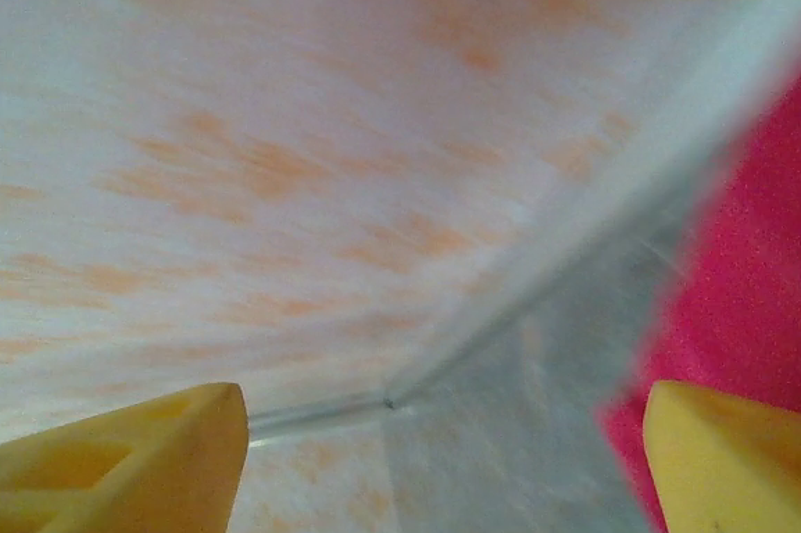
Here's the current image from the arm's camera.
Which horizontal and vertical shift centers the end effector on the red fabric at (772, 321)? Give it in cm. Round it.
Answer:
6 cm to the right, 1 cm up
